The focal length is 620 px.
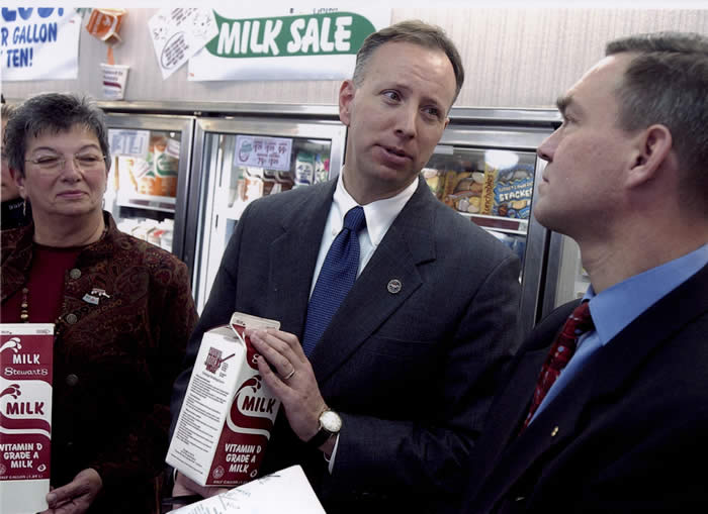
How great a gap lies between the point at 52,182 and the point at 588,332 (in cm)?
143

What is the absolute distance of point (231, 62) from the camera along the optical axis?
130 inches

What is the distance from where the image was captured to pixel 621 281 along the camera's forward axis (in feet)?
3.55

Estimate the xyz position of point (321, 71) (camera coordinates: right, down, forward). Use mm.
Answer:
(-157, -891, 2988)

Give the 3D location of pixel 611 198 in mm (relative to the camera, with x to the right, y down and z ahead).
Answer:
(448, -102, 1087)

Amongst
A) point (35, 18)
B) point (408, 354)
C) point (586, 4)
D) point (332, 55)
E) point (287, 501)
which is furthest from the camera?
point (35, 18)

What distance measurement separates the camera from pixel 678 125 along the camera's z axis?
40.4 inches

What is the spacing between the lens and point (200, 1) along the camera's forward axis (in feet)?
11.2

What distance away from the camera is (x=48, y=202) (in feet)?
5.64

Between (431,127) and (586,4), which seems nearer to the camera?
(431,127)

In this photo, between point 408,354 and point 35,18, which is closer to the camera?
point 408,354

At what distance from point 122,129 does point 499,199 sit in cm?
228

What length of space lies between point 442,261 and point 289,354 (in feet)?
1.44

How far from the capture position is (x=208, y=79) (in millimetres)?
3381

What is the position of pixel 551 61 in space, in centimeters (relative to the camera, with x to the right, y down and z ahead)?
(76, -76, 241)

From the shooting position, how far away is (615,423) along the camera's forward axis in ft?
3.07

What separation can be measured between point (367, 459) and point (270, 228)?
0.65m

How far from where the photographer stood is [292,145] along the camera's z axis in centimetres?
319

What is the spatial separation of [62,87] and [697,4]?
3.68 meters

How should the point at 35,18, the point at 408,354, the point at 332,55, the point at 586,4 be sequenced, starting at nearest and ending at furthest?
1. the point at 408,354
2. the point at 586,4
3. the point at 332,55
4. the point at 35,18

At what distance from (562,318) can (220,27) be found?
269cm

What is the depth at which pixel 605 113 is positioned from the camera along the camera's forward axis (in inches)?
43.4
